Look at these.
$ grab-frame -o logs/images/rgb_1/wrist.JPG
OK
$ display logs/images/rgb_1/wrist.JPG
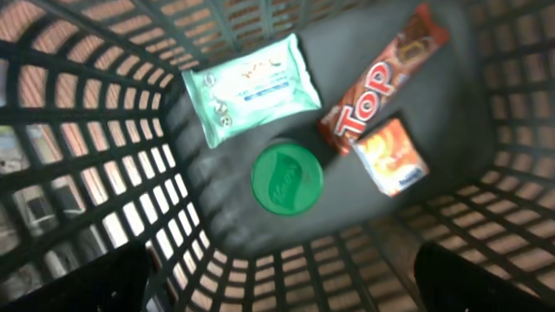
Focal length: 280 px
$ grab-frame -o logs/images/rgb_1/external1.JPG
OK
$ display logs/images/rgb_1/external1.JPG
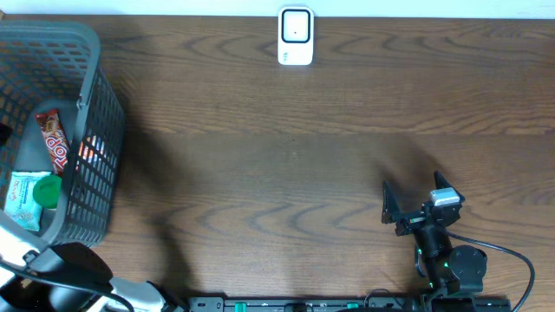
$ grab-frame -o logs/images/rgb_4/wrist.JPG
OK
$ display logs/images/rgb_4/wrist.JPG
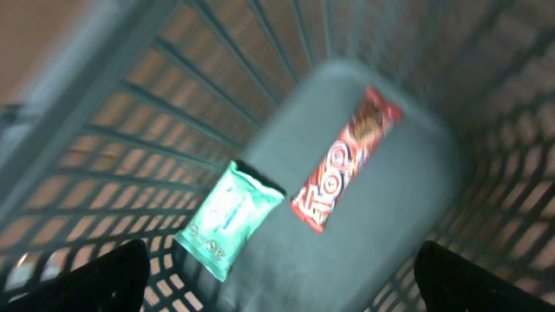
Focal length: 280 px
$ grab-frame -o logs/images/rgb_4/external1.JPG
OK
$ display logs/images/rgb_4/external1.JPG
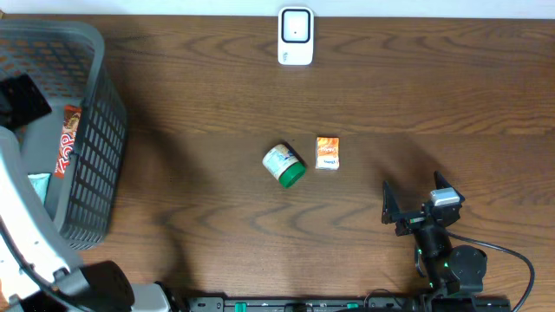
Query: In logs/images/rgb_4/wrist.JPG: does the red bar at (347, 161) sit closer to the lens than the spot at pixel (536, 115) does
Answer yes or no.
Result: No
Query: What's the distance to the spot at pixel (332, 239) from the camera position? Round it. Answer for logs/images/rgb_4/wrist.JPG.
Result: I'd estimate 34 cm.
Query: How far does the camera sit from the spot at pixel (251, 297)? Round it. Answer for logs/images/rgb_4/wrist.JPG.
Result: Maybe 35 cm.
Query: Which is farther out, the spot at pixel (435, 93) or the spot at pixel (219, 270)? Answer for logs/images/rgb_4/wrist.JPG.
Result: The spot at pixel (219, 270) is the farther one.
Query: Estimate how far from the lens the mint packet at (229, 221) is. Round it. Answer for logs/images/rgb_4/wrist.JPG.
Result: It's roughly 35 cm from the lens.
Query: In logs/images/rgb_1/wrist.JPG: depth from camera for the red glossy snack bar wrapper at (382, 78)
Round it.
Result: About 31 cm.
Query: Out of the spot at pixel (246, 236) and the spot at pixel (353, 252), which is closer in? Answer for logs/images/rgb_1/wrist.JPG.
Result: The spot at pixel (353, 252) is the nearer one.
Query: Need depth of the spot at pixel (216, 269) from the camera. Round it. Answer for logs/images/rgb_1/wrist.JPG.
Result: 31 cm, roughly.
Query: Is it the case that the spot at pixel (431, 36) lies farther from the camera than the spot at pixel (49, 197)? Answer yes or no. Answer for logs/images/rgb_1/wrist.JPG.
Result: Yes
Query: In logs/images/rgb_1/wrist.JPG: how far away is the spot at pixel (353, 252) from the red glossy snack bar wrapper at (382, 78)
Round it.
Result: ~19 cm
